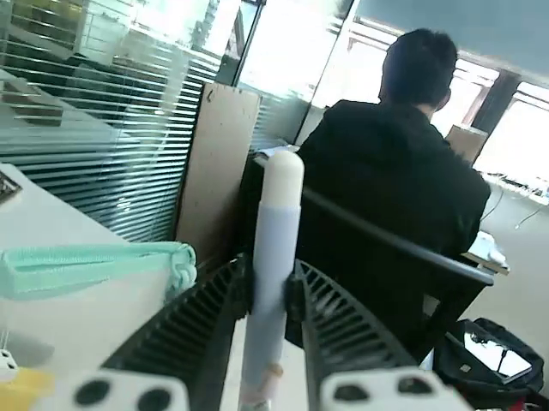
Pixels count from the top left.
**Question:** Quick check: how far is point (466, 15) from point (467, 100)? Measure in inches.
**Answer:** ~14.7 in

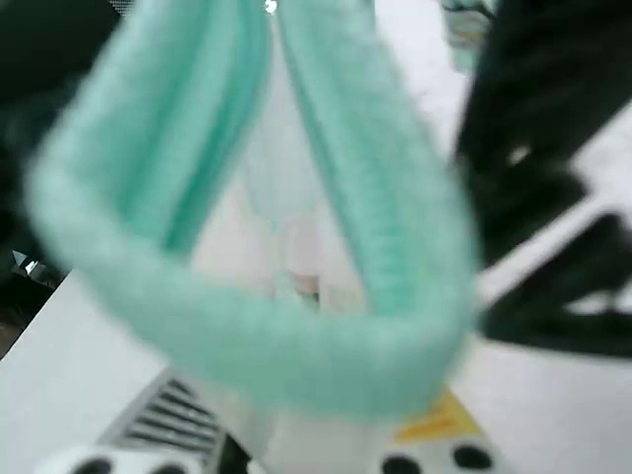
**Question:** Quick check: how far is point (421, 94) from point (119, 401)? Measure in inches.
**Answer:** ~13.9 in

